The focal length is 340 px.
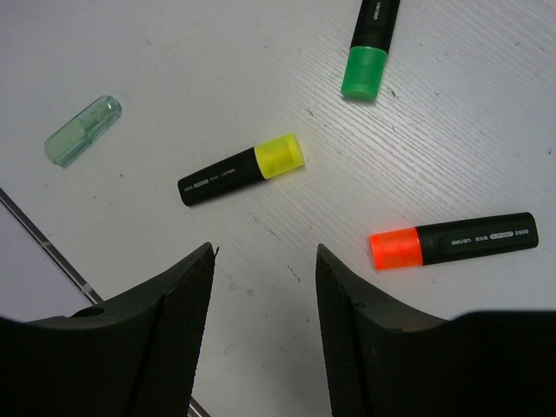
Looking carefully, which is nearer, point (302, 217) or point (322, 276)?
point (322, 276)

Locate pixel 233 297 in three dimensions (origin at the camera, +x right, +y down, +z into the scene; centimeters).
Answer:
(-3.7, 6.9, 28.1)

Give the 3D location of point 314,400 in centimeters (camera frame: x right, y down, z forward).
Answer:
(2.8, 14.7, 26.6)

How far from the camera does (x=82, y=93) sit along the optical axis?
316 mm

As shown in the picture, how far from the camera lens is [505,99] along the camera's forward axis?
9.00 inches

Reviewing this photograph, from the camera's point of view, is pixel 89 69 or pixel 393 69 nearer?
pixel 393 69

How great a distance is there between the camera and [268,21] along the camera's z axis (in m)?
0.27

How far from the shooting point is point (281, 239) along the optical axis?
27.0cm

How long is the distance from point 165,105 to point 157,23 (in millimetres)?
74

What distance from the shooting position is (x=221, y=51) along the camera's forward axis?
0.918 ft

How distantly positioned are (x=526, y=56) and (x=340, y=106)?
4.96 inches

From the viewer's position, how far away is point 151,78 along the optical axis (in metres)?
0.30

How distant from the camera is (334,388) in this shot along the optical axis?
9.5 centimetres

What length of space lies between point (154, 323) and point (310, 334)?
0.21 meters

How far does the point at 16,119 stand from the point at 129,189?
150 mm

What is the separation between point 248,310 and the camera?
27.8 cm

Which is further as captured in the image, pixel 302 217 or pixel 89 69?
pixel 89 69

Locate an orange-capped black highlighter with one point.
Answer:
[452,241]
